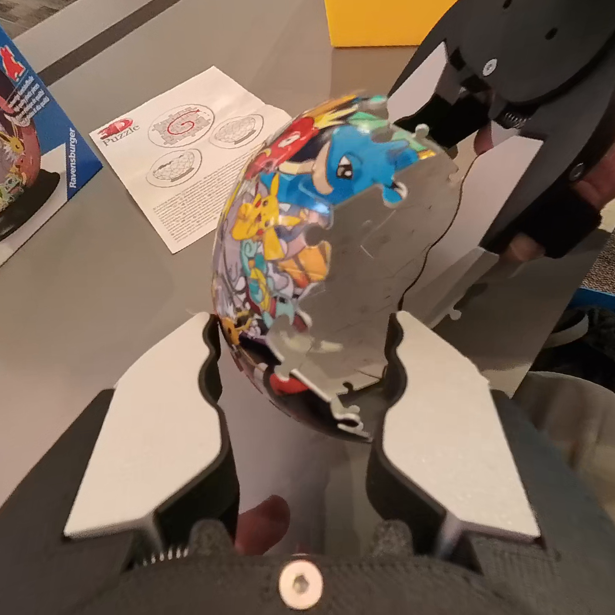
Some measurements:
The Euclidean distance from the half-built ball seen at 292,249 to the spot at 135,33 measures fifty-four centimetres.
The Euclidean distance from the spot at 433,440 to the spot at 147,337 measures twenty centimetres.
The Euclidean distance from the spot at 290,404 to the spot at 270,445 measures seven centimetres.
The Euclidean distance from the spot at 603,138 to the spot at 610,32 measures three centimetres.
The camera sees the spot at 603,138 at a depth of twelve centimetres.
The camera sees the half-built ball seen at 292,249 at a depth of ten centimetres.
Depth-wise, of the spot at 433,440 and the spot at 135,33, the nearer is the spot at 433,440.
